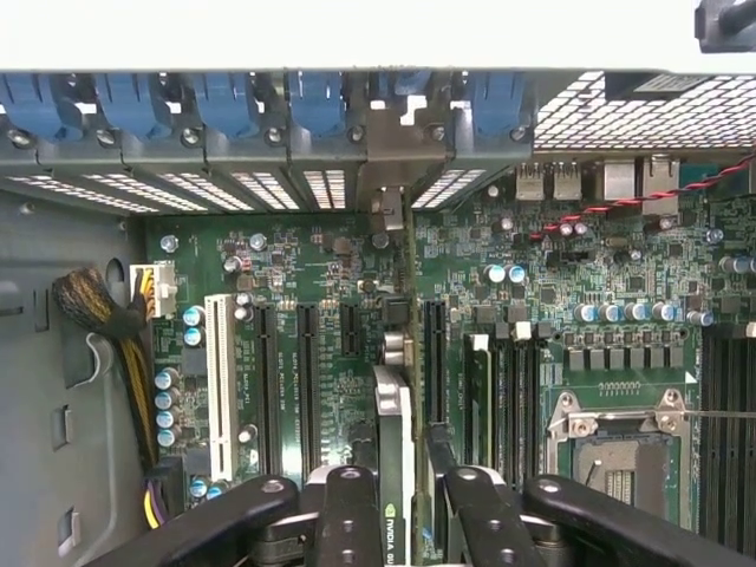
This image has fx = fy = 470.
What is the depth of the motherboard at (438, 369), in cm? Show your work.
Real size ≈ 27.8 cm
Endpoints: (155, 403), (737, 335)
Size in pixels = √((737 − 155)² + (403 − 335)²) = 586 px
Depth = focal length × real size ÷ size in pixels = 470 × 27.8 ÷ 586 = 22.3 cm
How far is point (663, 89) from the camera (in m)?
0.094
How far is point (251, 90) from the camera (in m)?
0.105
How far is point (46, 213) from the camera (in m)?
0.156
